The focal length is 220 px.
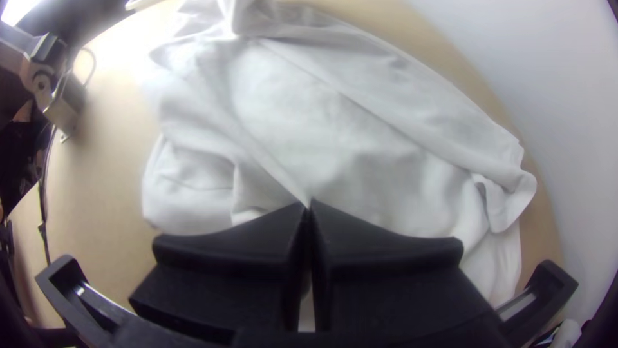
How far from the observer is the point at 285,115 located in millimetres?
204

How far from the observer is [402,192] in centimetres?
17.9

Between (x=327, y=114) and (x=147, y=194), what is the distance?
0.19 metres

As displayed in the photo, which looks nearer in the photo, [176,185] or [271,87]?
[176,185]

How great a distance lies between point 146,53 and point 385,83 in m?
0.35

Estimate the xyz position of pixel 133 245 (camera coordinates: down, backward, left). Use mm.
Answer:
(93, -146, 168)

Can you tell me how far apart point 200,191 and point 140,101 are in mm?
163

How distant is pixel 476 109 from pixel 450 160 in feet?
0.33

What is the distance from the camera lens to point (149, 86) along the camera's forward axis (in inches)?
8.66

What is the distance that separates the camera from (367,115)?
0.21 metres

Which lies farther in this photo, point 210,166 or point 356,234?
point 210,166

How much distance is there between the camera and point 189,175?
0.554 feet

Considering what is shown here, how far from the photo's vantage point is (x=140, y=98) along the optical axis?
0.708ft

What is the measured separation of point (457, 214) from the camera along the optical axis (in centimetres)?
16.9

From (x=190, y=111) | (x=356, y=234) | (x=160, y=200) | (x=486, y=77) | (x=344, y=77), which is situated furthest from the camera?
(x=486, y=77)

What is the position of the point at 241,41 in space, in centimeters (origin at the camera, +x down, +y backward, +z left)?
(-13.1, -24.1, 8.4)

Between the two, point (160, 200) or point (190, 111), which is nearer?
point (160, 200)

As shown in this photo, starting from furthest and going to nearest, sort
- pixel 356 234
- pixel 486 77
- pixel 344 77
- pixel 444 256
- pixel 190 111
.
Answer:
1. pixel 486 77
2. pixel 344 77
3. pixel 190 111
4. pixel 356 234
5. pixel 444 256

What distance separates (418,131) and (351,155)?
7.5 cm

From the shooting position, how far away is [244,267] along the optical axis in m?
0.04

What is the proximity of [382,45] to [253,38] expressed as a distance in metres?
0.16

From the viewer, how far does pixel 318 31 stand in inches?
9.60

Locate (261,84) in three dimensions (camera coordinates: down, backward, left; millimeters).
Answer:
(-65, -219, 50)
